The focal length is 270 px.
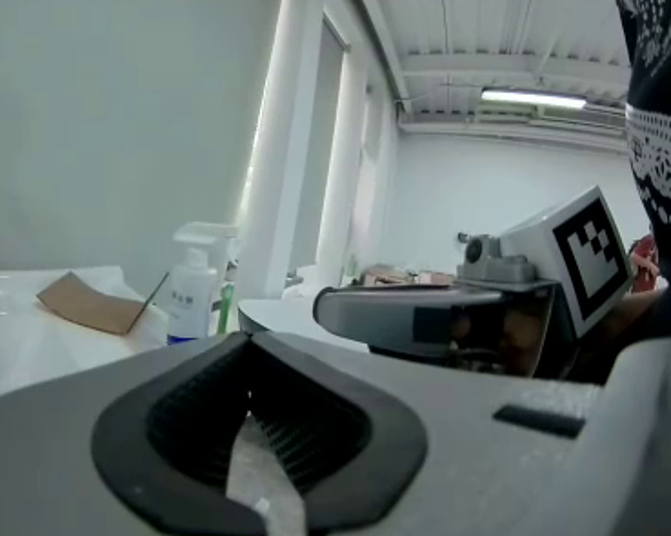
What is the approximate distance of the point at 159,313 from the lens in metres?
0.510

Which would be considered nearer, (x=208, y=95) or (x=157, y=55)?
(x=157, y=55)

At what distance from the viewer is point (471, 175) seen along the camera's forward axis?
401.0 cm

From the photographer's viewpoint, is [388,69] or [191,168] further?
[388,69]

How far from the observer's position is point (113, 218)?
69.7 centimetres

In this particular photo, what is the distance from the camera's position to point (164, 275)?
0.989 metres

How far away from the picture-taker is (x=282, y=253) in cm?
150.3

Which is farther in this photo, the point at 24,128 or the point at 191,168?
the point at 191,168

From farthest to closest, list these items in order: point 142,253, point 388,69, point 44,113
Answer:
point 388,69, point 142,253, point 44,113

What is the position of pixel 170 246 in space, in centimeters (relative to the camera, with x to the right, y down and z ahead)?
(-65.9, -6.6, 97.3)

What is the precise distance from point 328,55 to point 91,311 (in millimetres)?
2404

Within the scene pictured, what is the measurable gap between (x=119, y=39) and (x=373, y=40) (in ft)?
8.750

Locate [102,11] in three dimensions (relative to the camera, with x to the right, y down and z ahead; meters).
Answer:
(-0.648, -0.751, 0.378)

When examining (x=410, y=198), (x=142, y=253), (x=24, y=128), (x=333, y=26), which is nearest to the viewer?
(x=24, y=128)

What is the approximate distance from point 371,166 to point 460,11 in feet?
6.147

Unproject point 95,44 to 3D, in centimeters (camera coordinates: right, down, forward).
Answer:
(-66.7, -63.8, 41.2)

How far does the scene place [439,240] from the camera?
13.888 ft

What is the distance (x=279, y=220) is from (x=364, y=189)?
2.068 metres

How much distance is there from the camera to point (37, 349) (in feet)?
0.913

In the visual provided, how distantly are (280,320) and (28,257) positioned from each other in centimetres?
82.8

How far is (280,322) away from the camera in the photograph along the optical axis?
3.082ft

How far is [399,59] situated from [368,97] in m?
0.594

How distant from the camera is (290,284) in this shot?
93.35 inches
